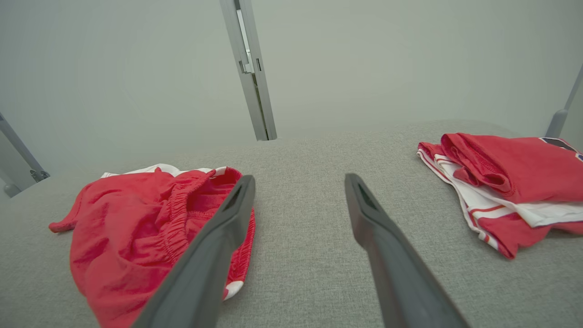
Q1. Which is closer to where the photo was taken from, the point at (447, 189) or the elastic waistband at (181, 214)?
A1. the elastic waistband at (181, 214)

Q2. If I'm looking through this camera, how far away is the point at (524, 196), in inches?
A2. 8.6 in

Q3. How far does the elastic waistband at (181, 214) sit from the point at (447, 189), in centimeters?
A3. 30.0 cm

